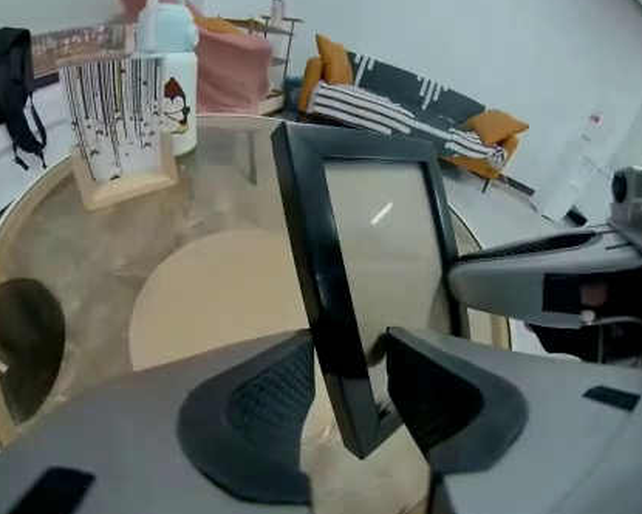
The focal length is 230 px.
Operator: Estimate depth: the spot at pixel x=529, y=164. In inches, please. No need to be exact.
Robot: From the lens, the spot at pixel x=529, y=164 is about 72 inches away.
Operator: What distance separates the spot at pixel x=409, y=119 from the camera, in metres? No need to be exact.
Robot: In camera coordinates, the spot at pixel x=409, y=119 has a depth of 1.38 metres.
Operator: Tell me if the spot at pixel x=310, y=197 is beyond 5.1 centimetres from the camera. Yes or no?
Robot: Yes
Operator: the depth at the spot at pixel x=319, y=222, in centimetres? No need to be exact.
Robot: Relative to the camera, the spot at pixel x=319, y=222 sits at a depth of 9 centimetres.
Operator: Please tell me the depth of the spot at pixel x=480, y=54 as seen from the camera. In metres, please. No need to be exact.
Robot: The distance from the camera to the spot at pixel x=480, y=54 is 1.30 metres.
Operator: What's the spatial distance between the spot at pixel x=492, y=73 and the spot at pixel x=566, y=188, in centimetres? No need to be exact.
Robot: In the real scene, the spot at pixel x=492, y=73 and the spot at pixel x=566, y=188 are separated by 137 centimetres, point to point.
